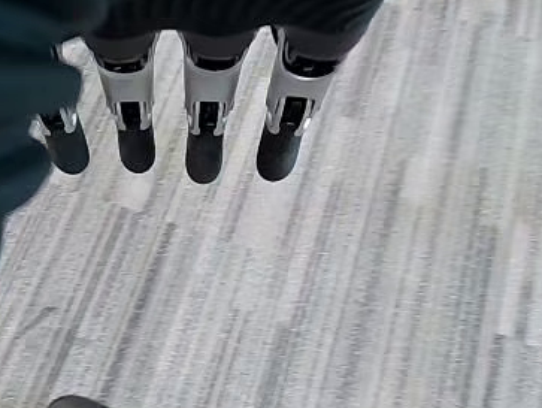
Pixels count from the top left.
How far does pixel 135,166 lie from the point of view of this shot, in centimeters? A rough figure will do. 20 cm
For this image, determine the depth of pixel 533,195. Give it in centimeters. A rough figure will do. 70 cm
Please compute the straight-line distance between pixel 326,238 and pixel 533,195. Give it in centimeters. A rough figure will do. 27 cm
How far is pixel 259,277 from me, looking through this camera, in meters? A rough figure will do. 0.59 m
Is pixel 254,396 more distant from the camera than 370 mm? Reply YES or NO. YES
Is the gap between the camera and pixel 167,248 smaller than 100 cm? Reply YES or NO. YES
